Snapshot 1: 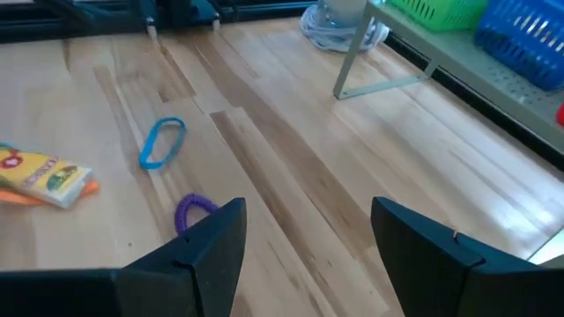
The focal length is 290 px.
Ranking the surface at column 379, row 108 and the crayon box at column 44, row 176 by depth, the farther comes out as the surface at column 379, row 108.
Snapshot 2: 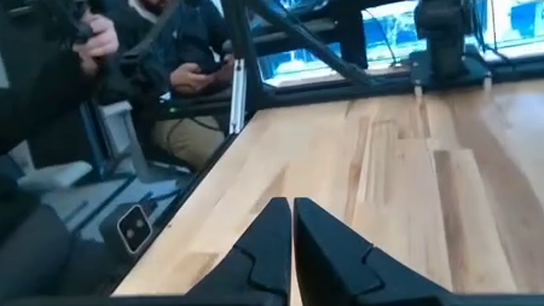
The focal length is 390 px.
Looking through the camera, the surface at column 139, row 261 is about 432 millimeters away.
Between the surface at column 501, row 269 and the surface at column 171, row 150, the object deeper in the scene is the surface at column 171, row 150.
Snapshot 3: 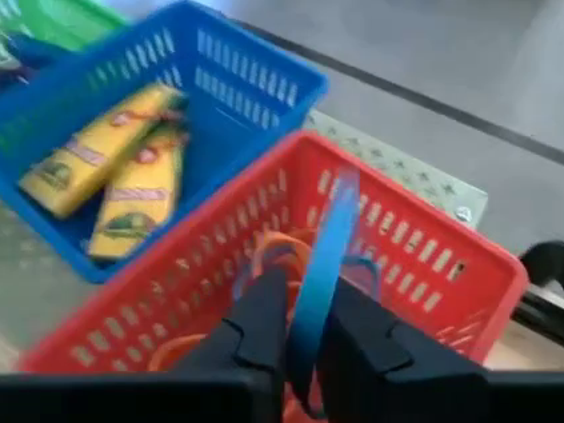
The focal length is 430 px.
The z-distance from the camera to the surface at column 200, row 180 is 251 millimeters.
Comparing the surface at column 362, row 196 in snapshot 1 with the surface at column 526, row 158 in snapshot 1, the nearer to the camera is the surface at column 362, row 196 in snapshot 1.
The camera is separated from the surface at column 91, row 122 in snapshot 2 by 2719 millimeters.
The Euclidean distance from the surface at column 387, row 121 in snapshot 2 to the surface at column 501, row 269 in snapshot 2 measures 332 millimeters.
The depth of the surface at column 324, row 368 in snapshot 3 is 86 millimeters.
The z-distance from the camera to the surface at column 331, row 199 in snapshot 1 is 302 millimeters.
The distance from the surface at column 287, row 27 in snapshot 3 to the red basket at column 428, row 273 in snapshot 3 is 2060 millimeters.
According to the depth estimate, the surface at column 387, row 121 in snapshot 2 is 620 millimeters from the camera.
